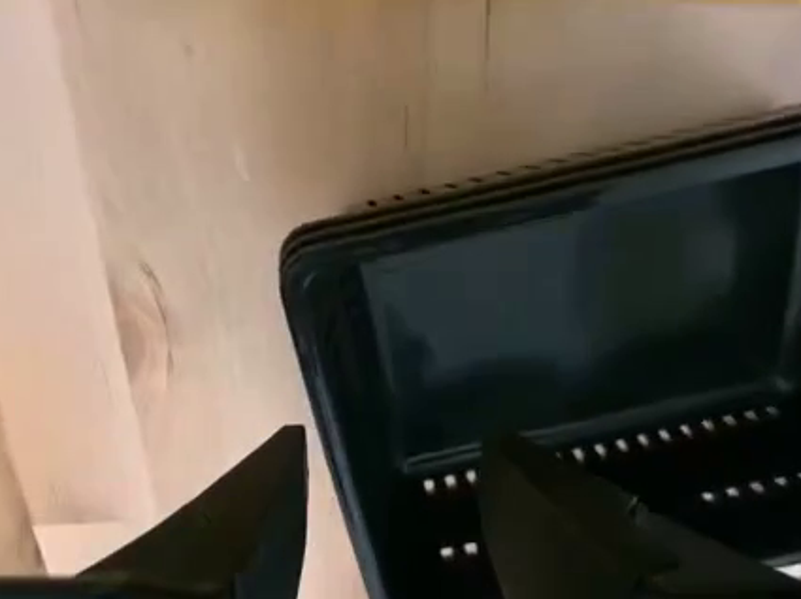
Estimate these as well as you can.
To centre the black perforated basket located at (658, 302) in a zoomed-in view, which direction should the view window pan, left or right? right
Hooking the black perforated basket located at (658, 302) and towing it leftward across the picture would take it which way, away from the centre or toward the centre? toward the centre
